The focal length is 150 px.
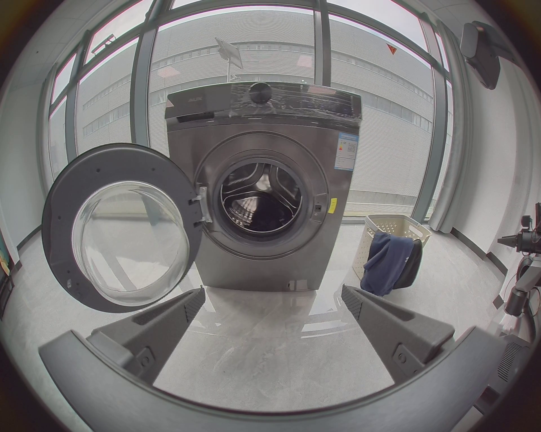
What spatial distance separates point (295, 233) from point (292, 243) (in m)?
0.05

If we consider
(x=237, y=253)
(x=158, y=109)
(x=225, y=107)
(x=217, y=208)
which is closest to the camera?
(x=225, y=107)

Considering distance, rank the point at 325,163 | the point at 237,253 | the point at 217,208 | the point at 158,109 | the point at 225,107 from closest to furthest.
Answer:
the point at 225,107 < the point at 325,163 < the point at 217,208 < the point at 237,253 < the point at 158,109

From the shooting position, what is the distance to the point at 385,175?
3.983 feet

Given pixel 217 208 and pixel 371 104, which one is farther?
pixel 371 104

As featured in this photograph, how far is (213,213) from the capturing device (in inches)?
19.25

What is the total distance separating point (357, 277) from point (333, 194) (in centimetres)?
62.8

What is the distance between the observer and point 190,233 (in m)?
0.42

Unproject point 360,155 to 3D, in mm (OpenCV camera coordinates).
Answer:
(813, -541, 1131)

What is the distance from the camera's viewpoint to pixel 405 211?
1.42 metres

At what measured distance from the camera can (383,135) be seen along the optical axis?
103.6 cm

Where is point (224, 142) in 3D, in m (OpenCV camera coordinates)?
(-0.131, -0.211, 0.382)

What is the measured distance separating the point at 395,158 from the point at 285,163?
1466 millimetres

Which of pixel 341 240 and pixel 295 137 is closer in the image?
pixel 295 137

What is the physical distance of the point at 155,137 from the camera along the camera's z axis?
1002 millimetres

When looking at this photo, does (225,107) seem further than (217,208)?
No

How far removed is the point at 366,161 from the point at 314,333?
54.40 inches

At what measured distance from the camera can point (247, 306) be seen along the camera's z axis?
0.61 metres

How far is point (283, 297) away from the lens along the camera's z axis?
0.67 meters

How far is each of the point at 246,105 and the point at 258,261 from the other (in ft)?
1.77

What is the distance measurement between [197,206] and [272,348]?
1.947 feet

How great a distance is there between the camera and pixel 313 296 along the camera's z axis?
66.9 centimetres

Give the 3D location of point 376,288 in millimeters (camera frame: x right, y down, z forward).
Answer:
(508, 347, 557)
